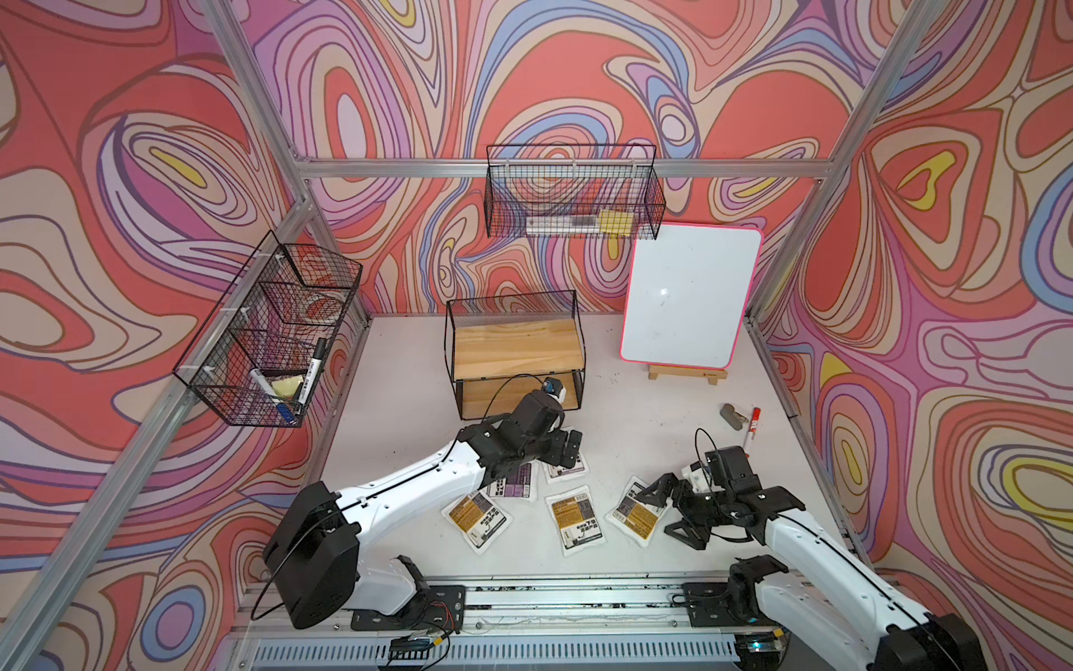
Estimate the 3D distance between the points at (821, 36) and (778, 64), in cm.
7.3
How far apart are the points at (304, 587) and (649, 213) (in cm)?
89.0
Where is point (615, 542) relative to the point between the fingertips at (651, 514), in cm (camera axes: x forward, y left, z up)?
0.8, 7.2, -5.9
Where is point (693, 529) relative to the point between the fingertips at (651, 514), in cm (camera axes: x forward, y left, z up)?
-8.5, -5.1, 0.6
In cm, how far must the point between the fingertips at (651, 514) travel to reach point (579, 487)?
15.8
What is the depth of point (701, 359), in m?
1.033
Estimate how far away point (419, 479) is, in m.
0.500
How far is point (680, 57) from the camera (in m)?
0.787
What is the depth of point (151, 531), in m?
0.586
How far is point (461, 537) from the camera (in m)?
0.821
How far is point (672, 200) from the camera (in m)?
0.993
